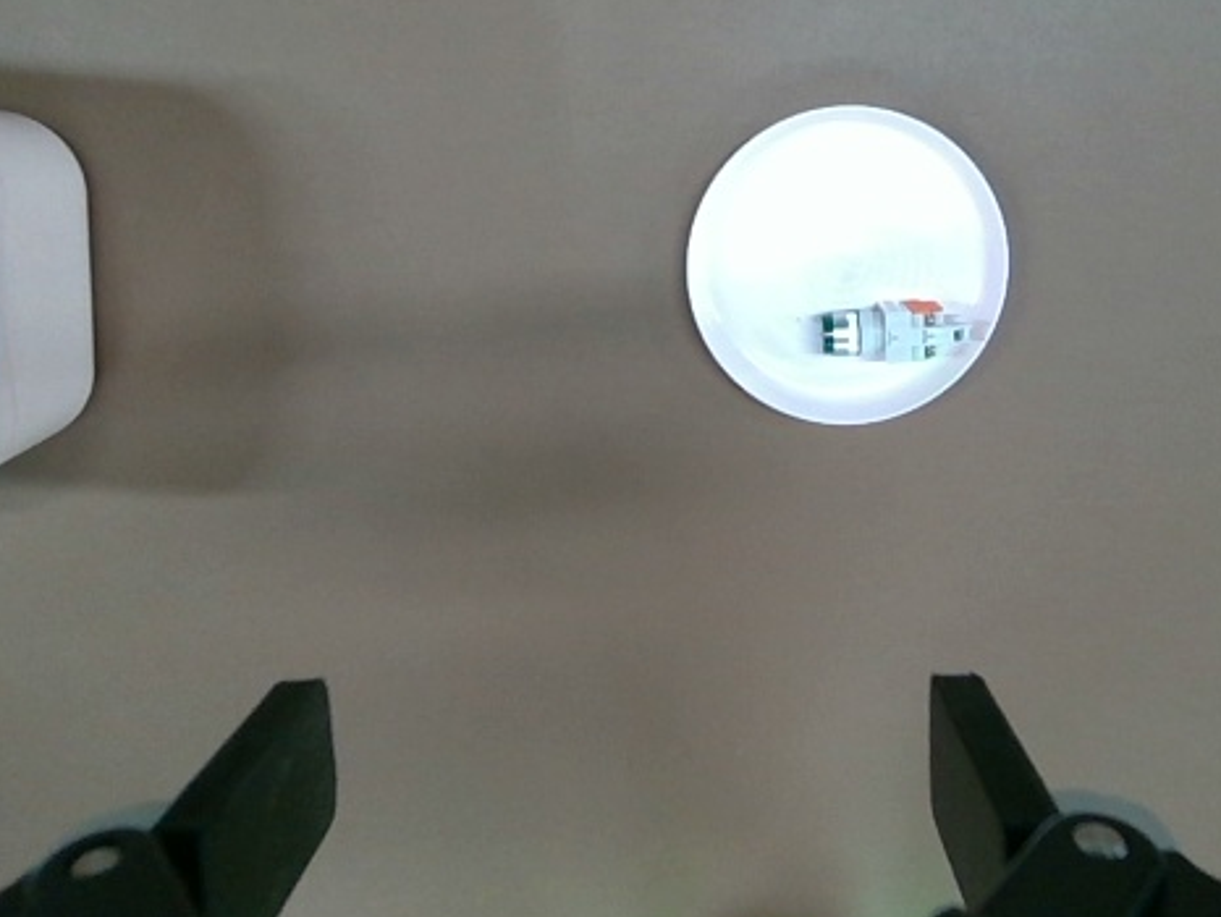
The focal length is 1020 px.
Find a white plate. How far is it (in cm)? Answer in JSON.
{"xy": [852, 208], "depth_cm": 59.0}
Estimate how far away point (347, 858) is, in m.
0.681
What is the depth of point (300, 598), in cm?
64.9
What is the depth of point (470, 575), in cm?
64.2
